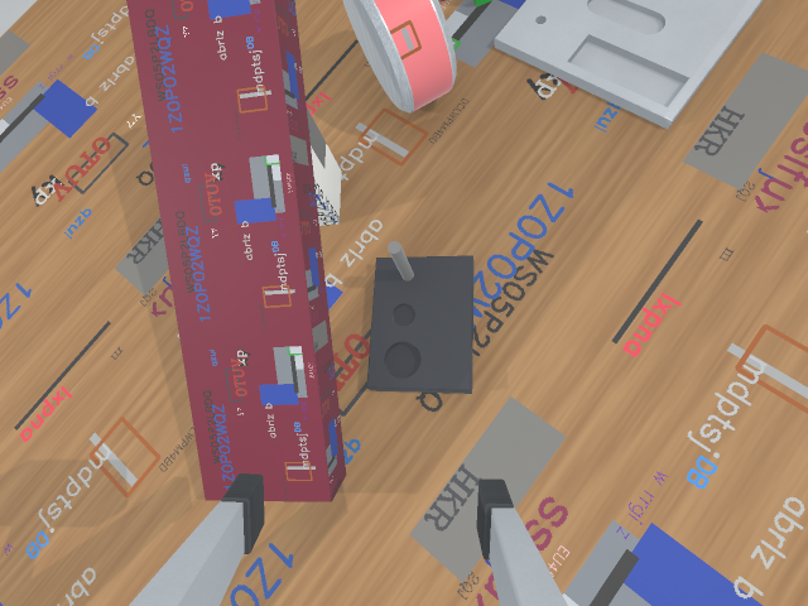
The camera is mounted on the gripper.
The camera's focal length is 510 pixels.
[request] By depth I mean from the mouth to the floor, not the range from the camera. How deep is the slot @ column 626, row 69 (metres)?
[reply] 0.006 meters
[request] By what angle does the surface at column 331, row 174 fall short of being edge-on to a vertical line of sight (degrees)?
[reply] 0 degrees
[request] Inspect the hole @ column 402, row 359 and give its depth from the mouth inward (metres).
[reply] 0.006 meters
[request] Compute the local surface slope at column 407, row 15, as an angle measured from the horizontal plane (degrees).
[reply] 40 degrees
